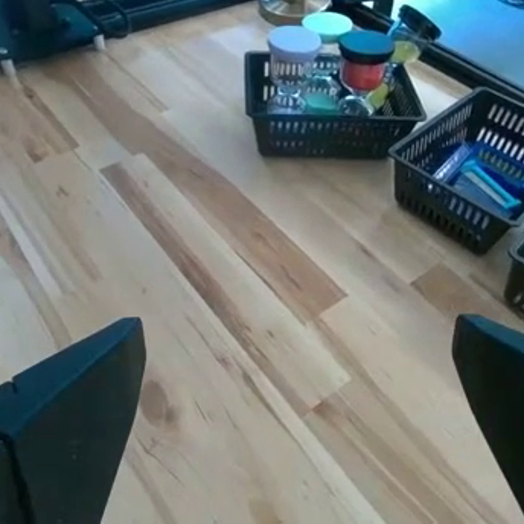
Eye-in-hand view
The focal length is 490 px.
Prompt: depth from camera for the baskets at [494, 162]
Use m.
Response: 0.450

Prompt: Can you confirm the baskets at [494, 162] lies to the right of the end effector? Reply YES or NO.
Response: YES

